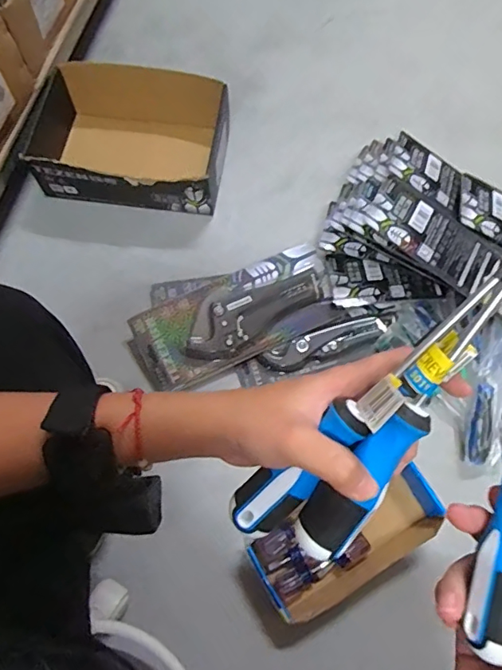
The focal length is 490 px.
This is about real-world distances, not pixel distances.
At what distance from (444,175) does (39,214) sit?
0.642m

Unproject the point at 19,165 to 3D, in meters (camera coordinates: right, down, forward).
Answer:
(-0.361, -0.264, 0.768)

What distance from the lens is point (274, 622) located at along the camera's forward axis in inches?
24.56

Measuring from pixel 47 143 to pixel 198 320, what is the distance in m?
0.409

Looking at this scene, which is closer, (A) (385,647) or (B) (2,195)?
(A) (385,647)

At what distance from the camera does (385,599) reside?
0.618 m

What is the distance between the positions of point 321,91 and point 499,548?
2.757 feet

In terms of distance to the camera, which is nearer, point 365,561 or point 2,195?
point 365,561

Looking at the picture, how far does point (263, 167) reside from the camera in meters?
0.854

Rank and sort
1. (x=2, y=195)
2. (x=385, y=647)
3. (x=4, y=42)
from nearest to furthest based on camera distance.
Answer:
(x=385, y=647) → (x=4, y=42) → (x=2, y=195)

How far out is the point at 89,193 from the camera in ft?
2.605

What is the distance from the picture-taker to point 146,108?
844mm

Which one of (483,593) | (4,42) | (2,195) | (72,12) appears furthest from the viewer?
(72,12)

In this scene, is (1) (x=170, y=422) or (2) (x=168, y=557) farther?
(2) (x=168, y=557)

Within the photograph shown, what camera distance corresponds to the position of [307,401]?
25.6 centimetres

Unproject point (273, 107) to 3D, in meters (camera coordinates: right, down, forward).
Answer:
(0.040, -0.405, 0.875)

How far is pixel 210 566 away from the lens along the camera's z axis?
639mm

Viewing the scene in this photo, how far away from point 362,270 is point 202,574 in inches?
19.03

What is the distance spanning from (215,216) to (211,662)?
64.8cm

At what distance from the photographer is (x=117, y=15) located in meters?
0.984

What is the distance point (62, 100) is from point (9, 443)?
770 millimetres

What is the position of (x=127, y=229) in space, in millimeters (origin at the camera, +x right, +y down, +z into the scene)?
(-205, -176, 819)

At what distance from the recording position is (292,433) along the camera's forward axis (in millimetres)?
233
